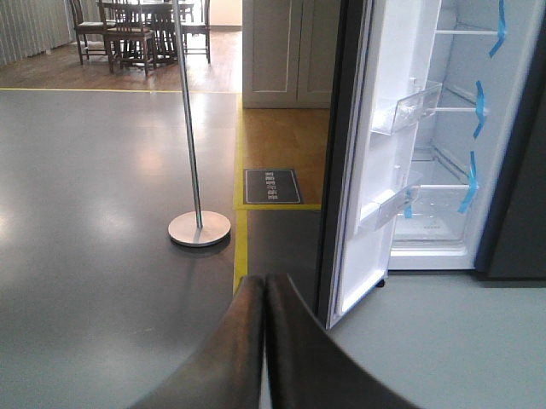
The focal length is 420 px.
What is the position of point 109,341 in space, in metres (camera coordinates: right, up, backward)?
(-0.468, -0.477, -1.300)

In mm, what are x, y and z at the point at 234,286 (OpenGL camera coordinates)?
(-104, -368, -1535)

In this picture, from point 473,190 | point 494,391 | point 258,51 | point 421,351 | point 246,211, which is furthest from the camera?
point 258,51

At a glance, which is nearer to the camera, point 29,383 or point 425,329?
point 29,383

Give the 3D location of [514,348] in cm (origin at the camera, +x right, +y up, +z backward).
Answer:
(76.2, -49.4, -128.2)

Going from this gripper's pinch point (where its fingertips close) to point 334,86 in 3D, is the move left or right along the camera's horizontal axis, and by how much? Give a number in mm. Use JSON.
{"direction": "right", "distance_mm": 174}

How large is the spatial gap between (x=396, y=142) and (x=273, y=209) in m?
0.951

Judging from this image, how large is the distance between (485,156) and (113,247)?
1.469 m

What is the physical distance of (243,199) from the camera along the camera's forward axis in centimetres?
216.0

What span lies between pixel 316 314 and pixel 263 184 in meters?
1.128

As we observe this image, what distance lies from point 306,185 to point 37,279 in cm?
135.9

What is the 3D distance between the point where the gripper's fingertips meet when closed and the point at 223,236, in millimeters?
1695

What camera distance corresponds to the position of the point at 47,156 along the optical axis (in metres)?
2.688

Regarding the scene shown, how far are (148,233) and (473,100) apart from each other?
1407 mm

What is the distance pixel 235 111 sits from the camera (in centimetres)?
369.1

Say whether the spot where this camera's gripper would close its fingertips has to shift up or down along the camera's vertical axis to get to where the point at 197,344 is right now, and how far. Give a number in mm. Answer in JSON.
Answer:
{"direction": "down", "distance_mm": 452}

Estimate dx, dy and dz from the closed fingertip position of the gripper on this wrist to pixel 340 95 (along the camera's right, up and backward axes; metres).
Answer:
(0.185, 0.246, -0.880)

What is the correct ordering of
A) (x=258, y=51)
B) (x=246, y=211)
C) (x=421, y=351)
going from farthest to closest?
(x=258, y=51)
(x=246, y=211)
(x=421, y=351)

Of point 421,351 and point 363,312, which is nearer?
point 421,351

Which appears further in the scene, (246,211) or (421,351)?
(246,211)

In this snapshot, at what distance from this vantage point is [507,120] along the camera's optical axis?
1.366 m

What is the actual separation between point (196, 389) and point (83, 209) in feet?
7.148

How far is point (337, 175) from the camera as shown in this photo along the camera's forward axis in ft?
3.531

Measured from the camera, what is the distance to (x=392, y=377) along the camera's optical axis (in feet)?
3.892

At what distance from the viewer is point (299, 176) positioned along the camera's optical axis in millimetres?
2427

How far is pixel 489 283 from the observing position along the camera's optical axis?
1568mm

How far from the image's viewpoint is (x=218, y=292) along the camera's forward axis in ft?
4.938
